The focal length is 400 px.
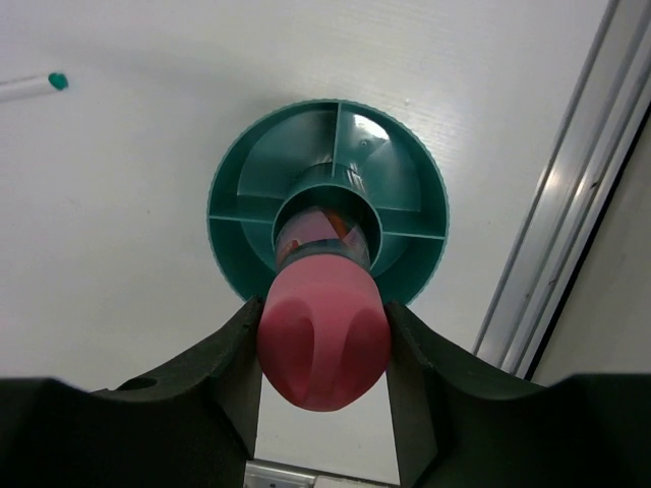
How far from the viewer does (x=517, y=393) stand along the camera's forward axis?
6.3cm

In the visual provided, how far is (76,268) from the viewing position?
35.1cm

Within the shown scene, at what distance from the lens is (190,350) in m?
0.096

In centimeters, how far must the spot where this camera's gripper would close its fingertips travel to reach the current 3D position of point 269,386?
27.2

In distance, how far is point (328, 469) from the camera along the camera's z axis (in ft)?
1.379

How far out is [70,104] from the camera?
12.22 inches

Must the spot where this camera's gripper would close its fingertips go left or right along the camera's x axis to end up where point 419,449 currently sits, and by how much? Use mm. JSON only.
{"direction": "right", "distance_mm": 22}

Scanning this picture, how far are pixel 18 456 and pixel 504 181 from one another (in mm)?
351

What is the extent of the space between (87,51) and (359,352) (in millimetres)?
318

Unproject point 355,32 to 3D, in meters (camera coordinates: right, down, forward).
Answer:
(0.017, -0.162, 0.297)

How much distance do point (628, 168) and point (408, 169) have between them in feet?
0.751

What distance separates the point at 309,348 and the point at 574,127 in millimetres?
315

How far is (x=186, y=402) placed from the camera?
0.062 meters

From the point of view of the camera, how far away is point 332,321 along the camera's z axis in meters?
0.123

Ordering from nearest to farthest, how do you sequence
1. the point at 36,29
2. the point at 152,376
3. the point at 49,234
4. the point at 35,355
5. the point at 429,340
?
the point at 152,376 < the point at 429,340 < the point at 36,29 < the point at 49,234 < the point at 35,355

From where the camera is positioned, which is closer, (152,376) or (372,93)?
(152,376)

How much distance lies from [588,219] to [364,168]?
0.225m

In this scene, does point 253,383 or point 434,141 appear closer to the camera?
point 253,383

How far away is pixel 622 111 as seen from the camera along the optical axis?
0.325 meters

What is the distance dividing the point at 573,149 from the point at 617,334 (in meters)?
0.164

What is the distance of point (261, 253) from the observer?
11.56 inches

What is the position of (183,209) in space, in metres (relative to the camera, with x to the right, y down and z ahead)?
(-0.126, -0.033, 0.336)

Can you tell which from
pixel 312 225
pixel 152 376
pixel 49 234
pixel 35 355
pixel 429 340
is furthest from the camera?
pixel 35 355

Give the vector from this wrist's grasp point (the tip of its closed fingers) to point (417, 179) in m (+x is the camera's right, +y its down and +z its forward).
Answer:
(0.063, -0.071, 0.137)

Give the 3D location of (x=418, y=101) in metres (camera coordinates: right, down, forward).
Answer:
(0.067, -0.116, 0.312)

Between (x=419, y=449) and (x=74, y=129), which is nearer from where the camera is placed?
(x=419, y=449)

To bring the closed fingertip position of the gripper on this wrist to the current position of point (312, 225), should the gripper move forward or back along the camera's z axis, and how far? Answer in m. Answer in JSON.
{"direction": "forward", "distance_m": 0.029}
